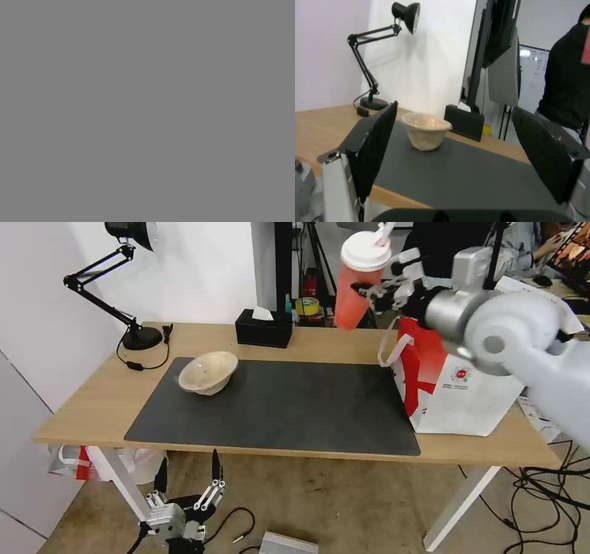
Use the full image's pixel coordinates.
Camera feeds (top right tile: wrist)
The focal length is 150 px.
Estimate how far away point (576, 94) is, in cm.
111.2
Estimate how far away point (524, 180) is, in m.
0.487
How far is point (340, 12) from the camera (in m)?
0.808
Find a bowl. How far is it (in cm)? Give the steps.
Location: (425, 131)
Edge pixels: (404, 124), (443, 139)
Apparent size = √((443 - 404)² + (139 - 124)²) = 42 px
Actual size ≈ 13.4 cm
Depth = focal length × actual size / apparent size = 150 × 13.4 / 42 = 47.9 cm
